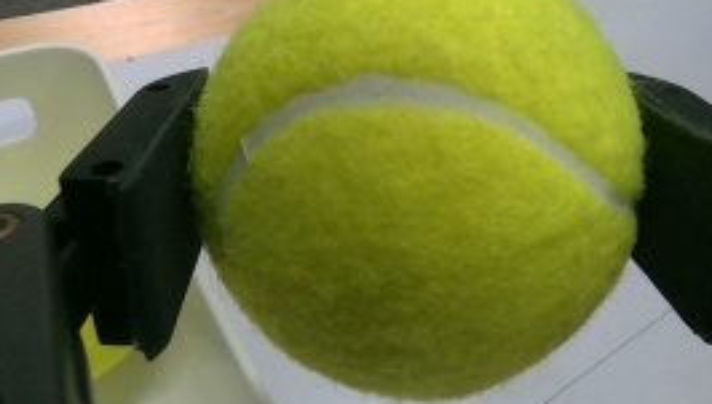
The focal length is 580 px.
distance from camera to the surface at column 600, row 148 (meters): 0.06
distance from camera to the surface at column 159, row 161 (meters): 0.08
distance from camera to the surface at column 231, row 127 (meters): 0.06
